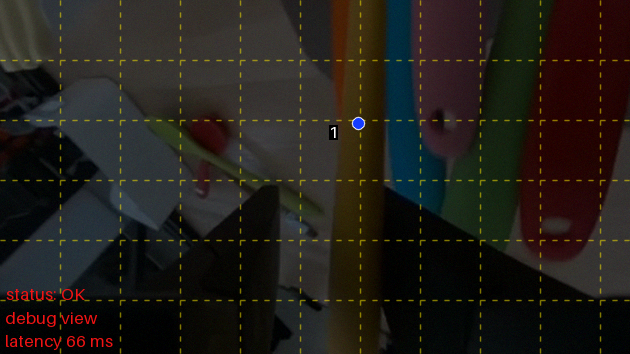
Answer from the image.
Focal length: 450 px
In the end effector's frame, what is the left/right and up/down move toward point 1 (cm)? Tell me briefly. Approximately 0.6cm right and 2.4cm up.
